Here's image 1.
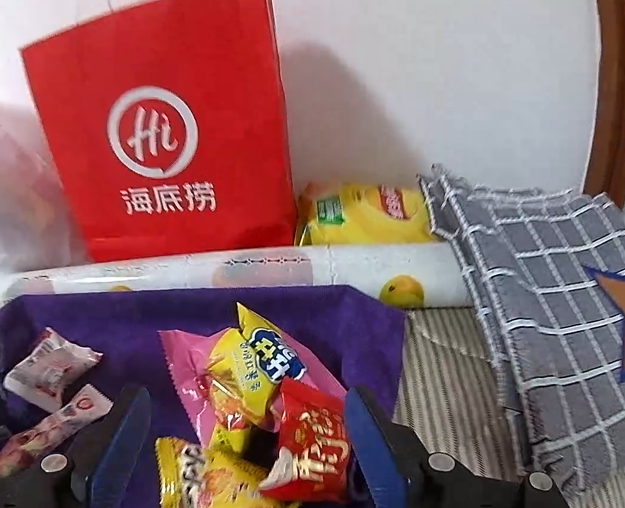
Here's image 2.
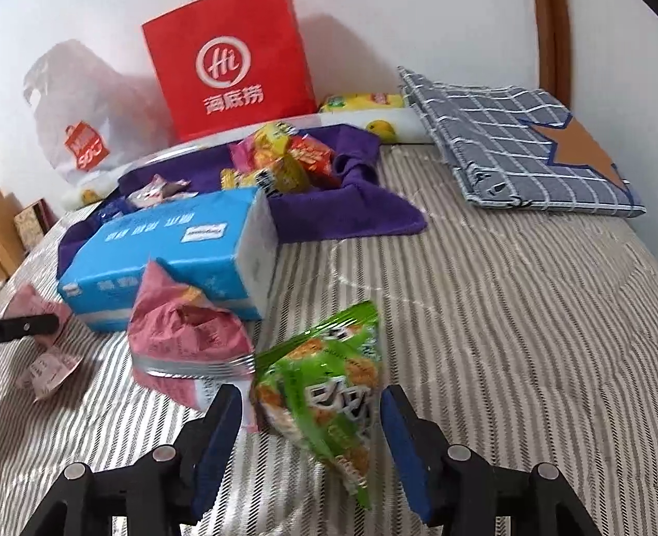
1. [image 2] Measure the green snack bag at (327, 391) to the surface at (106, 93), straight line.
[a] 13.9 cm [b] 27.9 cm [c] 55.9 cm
[c] 55.9 cm
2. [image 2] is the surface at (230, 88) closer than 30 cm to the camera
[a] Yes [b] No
[b] No
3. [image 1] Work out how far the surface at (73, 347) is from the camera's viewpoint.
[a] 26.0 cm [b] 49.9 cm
[a] 26.0 cm
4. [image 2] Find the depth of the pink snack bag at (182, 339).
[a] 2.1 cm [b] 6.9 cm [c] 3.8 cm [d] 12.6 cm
[d] 12.6 cm
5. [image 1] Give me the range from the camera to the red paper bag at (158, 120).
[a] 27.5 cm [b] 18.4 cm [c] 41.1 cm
[a] 27.5 cm
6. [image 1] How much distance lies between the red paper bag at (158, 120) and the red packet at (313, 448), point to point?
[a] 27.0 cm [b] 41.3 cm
[a] 27.0 cm
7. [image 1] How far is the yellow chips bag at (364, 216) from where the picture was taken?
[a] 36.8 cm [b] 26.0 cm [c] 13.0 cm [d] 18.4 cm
[a] 36.8 cm
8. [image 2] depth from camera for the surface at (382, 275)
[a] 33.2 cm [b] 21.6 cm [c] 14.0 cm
[b] 21.6 cm
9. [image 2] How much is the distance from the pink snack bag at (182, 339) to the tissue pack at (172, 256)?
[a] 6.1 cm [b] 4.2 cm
[a] 6.1 cm
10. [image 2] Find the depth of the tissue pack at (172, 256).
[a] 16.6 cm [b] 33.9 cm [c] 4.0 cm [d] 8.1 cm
[a] 16.6 cm
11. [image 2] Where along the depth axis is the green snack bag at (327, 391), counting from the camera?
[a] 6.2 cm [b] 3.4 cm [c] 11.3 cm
[c] 11.3 cm
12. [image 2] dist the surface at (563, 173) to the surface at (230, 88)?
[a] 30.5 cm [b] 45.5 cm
[b] 45.5 cm
